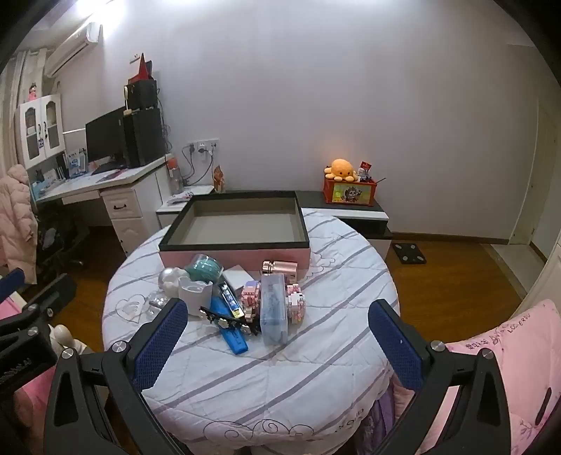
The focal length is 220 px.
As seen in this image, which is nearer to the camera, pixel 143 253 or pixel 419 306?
pixel 143 253

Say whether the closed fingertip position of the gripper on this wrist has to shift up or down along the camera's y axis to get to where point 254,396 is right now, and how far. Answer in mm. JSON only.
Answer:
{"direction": "down", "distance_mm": 143}

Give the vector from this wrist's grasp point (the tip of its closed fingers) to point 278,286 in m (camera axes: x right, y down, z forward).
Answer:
(0.002, 0.025, 0.150)

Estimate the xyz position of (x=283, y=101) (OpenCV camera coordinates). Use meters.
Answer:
(0.043, -0.883, 1.171)

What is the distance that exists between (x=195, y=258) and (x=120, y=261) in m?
1.61

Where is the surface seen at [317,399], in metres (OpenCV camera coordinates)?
(0.047, 0.183, 0.195)

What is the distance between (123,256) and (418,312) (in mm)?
2231

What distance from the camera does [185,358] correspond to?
9.32 inches

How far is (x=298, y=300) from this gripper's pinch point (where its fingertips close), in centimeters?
16.0

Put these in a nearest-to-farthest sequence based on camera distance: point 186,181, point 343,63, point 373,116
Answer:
point 343,63 < point 373,116 < point 186,181

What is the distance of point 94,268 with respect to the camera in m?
1.35

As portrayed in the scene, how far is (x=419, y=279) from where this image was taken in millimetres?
1278

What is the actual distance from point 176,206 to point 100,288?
0.90 metres

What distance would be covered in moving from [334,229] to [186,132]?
1.33m

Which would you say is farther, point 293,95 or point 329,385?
point 293,95

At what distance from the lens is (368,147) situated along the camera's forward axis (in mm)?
1303

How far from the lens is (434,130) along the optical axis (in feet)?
3.75

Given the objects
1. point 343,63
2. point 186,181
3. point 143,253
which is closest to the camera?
point 143,253

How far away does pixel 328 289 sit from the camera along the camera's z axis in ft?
1.13

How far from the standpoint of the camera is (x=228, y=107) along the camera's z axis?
120.3 cm

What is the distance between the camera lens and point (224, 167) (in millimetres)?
1439

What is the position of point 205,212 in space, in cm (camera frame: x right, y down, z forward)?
(-19.2, -7.3, 56.1)

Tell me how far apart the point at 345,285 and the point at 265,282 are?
149mm

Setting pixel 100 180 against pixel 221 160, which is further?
pixel 221 160

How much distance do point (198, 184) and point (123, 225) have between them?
64.1cm

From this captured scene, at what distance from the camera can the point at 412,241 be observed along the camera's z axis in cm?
165.8

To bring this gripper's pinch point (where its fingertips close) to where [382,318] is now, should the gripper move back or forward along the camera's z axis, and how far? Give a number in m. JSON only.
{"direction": "back", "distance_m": 0.040}
